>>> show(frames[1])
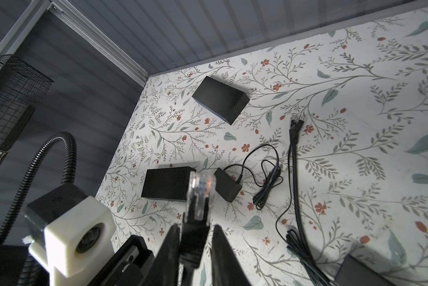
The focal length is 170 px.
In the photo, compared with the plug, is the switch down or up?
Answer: Up.
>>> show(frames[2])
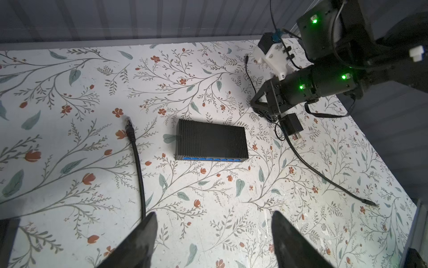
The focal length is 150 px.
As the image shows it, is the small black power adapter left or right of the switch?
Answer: Right.
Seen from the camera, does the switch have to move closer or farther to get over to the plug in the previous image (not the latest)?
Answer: Closer.
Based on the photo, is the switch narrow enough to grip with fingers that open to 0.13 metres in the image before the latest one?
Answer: Yes.
